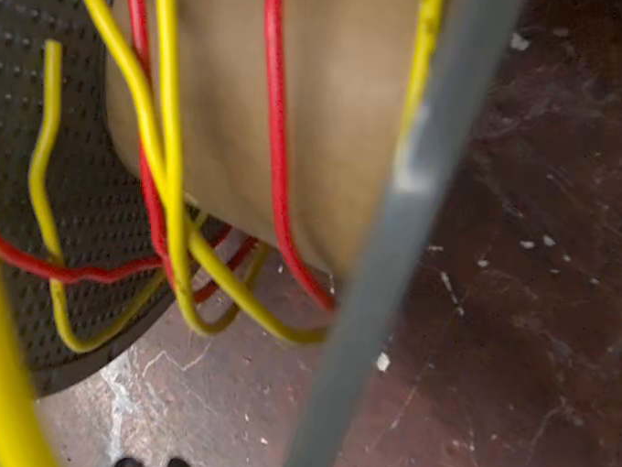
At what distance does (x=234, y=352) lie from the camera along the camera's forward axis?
0.237 meters

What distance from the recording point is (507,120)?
0.235 metres

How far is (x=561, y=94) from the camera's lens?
0.769 feet

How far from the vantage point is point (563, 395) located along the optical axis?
22.6 cm

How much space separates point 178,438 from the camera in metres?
0.237

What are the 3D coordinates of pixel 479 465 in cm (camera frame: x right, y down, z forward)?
(4.8, 6.5, 22.6)

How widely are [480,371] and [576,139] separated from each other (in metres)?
0.078

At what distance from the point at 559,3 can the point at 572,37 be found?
0.48 inches

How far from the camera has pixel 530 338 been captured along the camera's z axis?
0.749 feet

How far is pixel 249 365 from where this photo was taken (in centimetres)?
23.6

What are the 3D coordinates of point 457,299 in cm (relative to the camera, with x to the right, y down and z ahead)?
(4.5, 1.9, 23.2)

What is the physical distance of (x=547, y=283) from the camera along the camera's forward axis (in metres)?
0.230

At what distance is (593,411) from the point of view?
225mm

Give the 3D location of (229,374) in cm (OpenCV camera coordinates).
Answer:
(-3.2, 4.7, 23.7)
